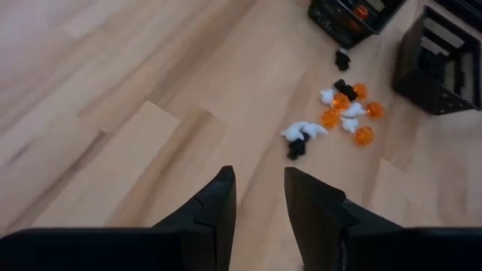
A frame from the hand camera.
**What forward distance along the gripper's axis separates the fingertips from the white ghost at pixel 355,110? Report lengths in metres.**
0.215

**Is the white ghost at pixel 355,110 left or right of the gripper, and by how much? Report lengths in metres. Positive means right.**
0.137

